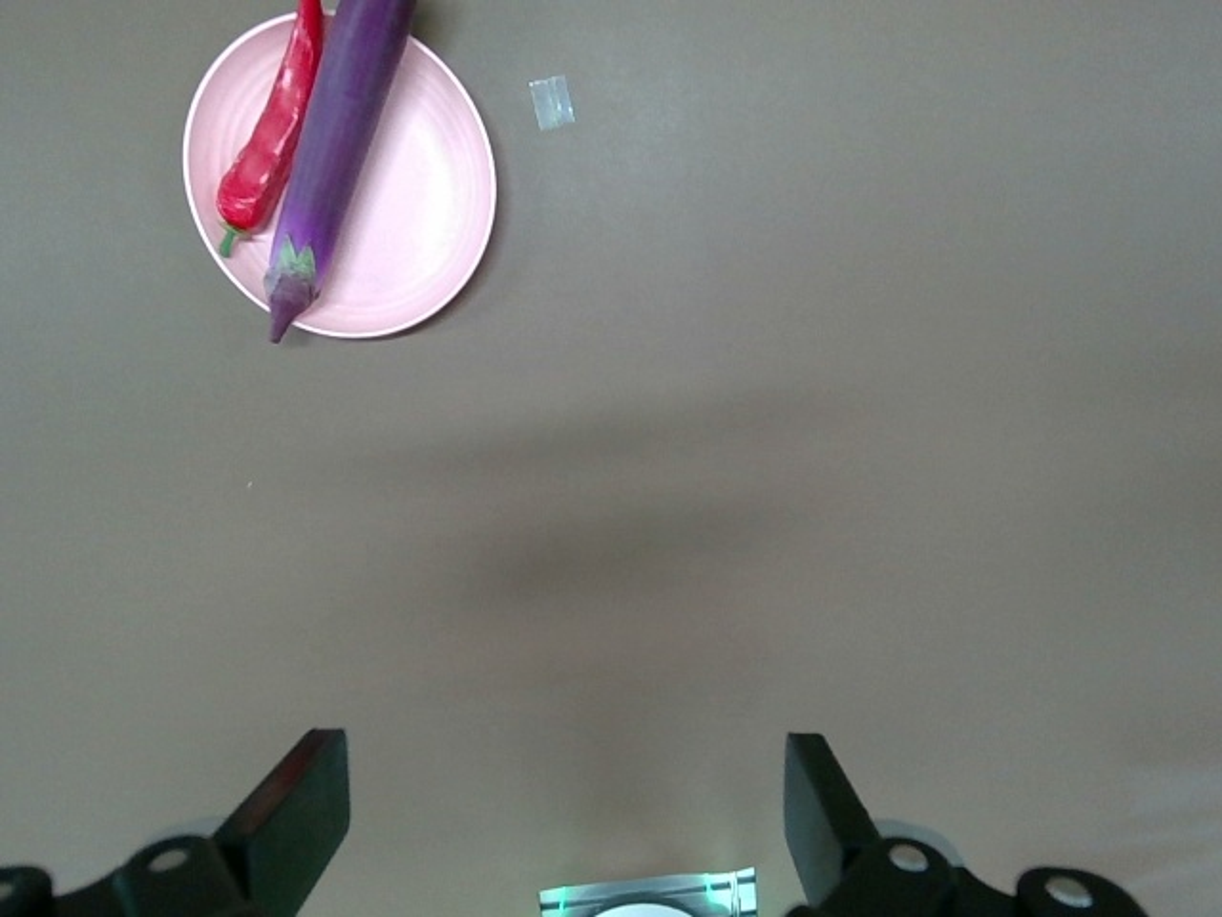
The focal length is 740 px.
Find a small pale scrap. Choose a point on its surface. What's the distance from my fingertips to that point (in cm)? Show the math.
Where the fingertips would meet: pixel (570, 746), depth ≈ 16.4 cm
Small pale scrap: pixel (548, 102), depth ≈ 48.9 cm
Forward = object depth − fingertip depth = 48.9 − 16.4 = 32.5 cm
Right of the fingertips ≈ -3.5 cm
Down from the fingertips ≈ -30.5 cm
Total distance = √(forward² + right² + down²) = √(32.5² + (-3.5)² + (-30.5)²) = 44.7 cm
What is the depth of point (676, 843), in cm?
65.2
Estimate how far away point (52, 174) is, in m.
0.49
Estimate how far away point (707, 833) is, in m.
0.65
